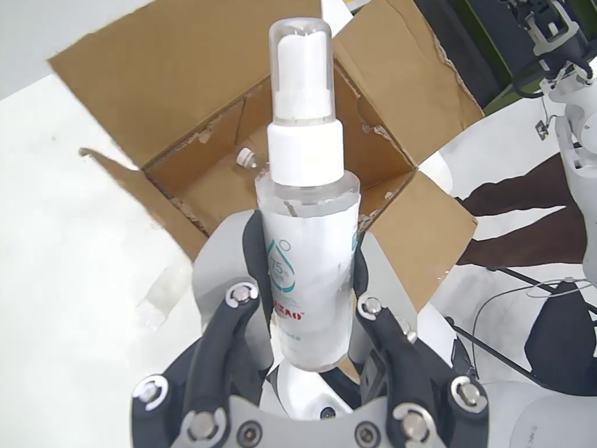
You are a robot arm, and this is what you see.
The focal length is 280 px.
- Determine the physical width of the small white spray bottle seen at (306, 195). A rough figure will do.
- I'd put it at 4 centimetres.
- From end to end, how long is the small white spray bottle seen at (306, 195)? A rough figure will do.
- 14 centimetres, roughly.
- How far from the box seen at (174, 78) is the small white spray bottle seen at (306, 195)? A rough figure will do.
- Roughly 26 centimetres.
